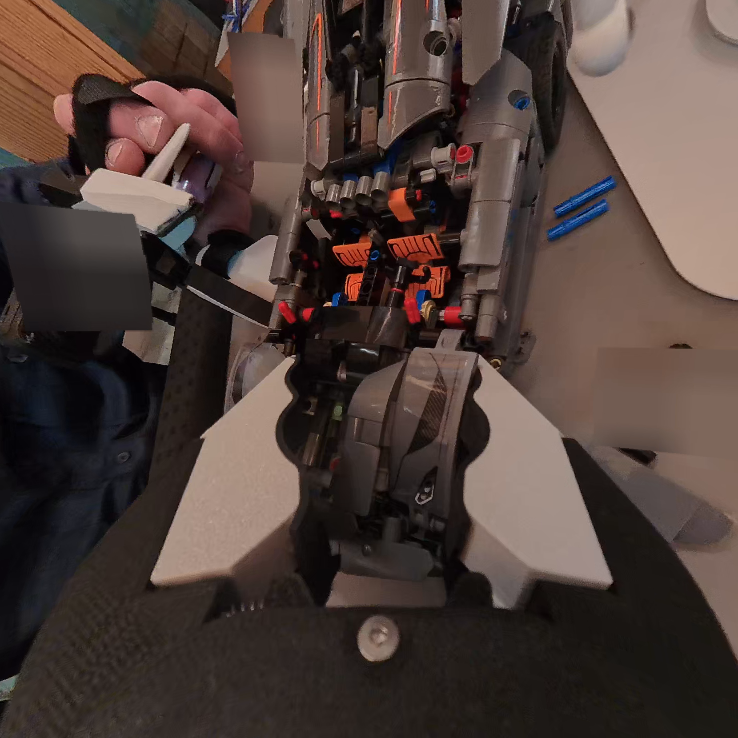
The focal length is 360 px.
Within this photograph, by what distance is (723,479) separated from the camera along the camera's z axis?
0.100m

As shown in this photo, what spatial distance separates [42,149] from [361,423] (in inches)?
32.64

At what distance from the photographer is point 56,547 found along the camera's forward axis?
0.318m

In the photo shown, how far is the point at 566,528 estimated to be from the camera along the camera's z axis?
65 mm

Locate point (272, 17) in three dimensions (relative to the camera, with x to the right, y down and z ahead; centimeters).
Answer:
(-12.2, -44.8, 50.1)

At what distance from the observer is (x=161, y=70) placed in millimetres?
3350

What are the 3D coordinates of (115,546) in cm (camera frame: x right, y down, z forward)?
(-4.5, 3.3, 6.5)

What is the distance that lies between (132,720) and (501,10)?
0.190 metres

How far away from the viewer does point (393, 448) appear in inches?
4.55

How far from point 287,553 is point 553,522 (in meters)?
0.052

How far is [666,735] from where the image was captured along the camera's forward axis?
37mm

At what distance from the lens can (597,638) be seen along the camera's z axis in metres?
0.049

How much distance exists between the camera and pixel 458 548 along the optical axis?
0.247 ft

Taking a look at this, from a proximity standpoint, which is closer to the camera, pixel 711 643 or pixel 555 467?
pixel 711 643

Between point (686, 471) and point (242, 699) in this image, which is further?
point (686, 471)

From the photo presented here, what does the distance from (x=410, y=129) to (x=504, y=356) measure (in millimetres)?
94

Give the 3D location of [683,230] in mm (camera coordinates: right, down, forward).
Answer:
(114, -48, 127)

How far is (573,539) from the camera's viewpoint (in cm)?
6.3

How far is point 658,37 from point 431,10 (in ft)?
0.351

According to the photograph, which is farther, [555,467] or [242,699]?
[555,467]

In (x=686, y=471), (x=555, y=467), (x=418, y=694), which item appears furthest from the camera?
(x=686, y=471)

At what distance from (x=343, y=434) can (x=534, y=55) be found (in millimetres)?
167

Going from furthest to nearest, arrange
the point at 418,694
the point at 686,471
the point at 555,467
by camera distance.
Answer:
the point at 686,471
the point at 555,467
the point at 418,694
